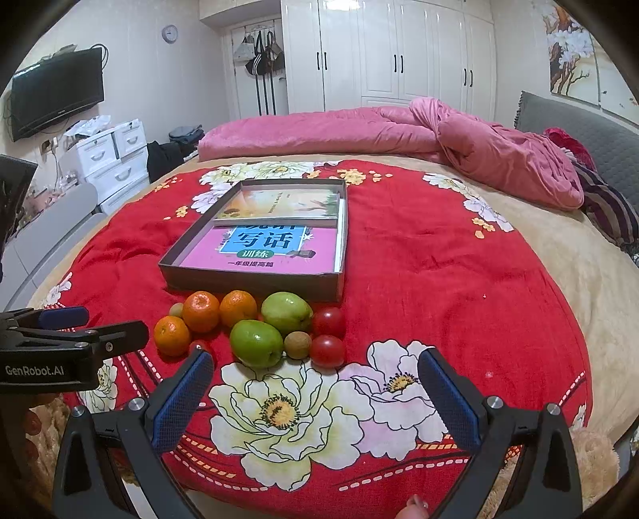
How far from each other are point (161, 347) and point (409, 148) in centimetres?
88.4

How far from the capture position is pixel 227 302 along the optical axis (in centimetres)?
23.0

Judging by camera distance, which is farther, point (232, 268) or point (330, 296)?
point (232, 268)

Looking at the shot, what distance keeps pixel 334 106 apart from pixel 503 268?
2691mm

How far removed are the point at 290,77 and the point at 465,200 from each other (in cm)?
265.2

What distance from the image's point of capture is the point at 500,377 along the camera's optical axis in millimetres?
166

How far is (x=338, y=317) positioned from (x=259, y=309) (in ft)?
0.28

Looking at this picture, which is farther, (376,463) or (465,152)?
(465,152)

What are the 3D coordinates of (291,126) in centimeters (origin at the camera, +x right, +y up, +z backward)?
(-9.7, 57.9, -79.6)

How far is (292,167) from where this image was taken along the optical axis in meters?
0.59

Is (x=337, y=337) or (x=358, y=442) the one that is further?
(x=337, y=337)

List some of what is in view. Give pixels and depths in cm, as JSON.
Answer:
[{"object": "pink quilt", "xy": [360, 131], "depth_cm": 72.7}]

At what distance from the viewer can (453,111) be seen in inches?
24.90

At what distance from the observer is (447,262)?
0.29 metres

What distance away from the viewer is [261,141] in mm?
767

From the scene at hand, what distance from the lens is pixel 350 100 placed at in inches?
83.25

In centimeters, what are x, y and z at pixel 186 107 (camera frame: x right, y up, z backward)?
(-141.6, 186.7, -189.4)

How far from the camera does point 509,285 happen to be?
0.25 meters
